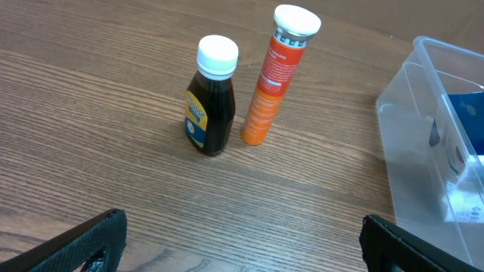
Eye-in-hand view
From the gripper's fingertips, what is the position of the dark bottle, in centimetres? Axes: x right, y down, z forward.
-2.5, -6.2, 10.3
